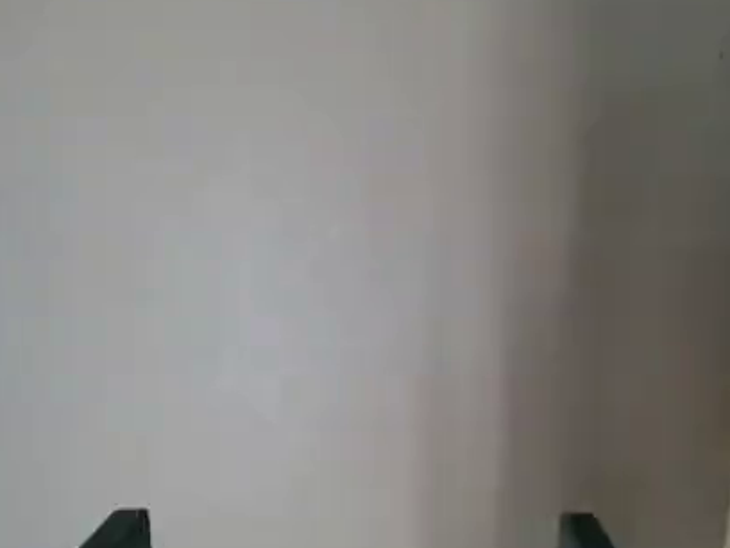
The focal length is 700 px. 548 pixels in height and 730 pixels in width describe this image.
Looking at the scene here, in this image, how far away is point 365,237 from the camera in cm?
58.6

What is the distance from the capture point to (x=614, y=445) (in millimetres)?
611

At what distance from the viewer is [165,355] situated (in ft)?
2.027

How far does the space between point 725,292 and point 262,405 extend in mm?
415

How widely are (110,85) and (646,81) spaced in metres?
0.431

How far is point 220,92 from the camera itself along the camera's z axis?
569mm

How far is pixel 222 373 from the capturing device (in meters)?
0.618

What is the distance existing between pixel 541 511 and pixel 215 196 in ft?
1.332

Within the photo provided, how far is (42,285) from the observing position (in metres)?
0.611

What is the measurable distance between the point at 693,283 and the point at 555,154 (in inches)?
6.44

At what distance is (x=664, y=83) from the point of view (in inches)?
21.51

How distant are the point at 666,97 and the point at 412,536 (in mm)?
444

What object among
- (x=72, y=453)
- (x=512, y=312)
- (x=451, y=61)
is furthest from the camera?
(x=72, y=453)

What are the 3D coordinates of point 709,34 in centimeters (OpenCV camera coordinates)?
(27.1, -18.8, 53.7)

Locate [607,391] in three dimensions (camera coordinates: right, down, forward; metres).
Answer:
(0.215, 0.104, 0.601)

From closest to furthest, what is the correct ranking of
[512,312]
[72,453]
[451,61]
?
[451,61] → [512,312] → [72,453]

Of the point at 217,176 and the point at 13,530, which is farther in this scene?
the point at 13,530

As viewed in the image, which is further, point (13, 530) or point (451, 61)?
point (13, 530)

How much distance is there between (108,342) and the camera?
619mm

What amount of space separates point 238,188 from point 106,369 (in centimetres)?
20.4

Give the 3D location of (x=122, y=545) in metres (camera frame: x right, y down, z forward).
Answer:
(-0.044, 0.050, 0.127)

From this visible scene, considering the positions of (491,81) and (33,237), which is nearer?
(491,81)

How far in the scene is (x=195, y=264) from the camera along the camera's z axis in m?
0.599
